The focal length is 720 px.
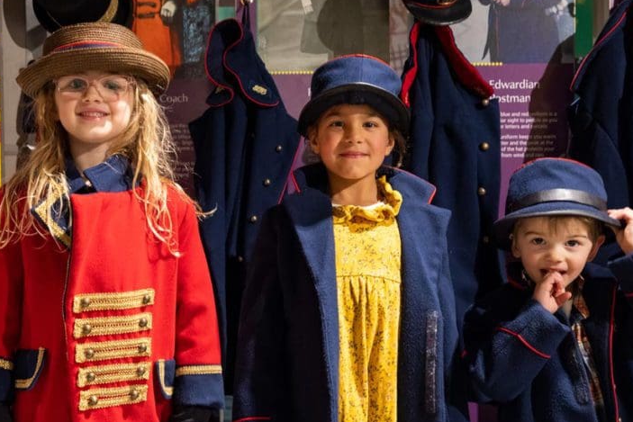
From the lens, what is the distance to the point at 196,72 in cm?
277

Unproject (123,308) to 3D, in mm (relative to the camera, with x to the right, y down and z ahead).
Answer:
(-471, 238, 1751)

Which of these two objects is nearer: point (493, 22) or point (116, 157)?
point (116, 157)

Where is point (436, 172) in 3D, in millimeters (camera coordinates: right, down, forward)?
(403, -130, 2433)

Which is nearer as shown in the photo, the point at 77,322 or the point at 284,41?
the point at 77,322

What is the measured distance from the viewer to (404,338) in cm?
184

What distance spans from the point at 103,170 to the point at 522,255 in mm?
1123

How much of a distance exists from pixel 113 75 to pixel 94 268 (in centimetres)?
53

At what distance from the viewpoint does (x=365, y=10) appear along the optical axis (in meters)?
2.71

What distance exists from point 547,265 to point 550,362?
25 centimetres

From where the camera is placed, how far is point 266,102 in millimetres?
2522

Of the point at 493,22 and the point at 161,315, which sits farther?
the point at 493,22

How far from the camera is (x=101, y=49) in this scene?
186cm

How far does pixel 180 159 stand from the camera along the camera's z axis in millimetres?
2807

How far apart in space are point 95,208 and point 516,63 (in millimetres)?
1649

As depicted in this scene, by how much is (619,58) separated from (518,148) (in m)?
0.45

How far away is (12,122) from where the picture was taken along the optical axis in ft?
9.18

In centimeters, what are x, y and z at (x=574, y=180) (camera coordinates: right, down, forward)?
(68, -8, 191)

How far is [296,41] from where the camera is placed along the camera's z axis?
107 inches

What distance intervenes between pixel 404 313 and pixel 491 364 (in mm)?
253

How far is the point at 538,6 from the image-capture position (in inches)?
105
